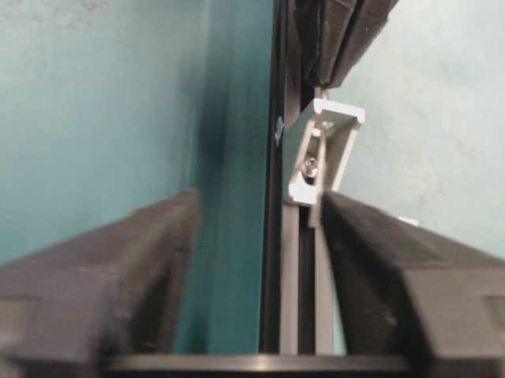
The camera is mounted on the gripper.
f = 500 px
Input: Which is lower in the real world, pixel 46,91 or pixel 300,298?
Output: It's pixel 46,91.
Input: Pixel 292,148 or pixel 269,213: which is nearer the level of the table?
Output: Pixel 269,213 is lower.
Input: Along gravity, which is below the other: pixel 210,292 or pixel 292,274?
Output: It's pixel 210,292.
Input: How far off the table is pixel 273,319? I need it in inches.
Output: Its height is 1.3 in.
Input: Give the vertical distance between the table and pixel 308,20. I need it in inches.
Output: It's 2.5 in up.
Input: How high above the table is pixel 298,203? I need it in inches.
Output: It's 1.5 in up.
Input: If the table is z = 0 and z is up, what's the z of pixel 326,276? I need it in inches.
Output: It's 1.5 in up.
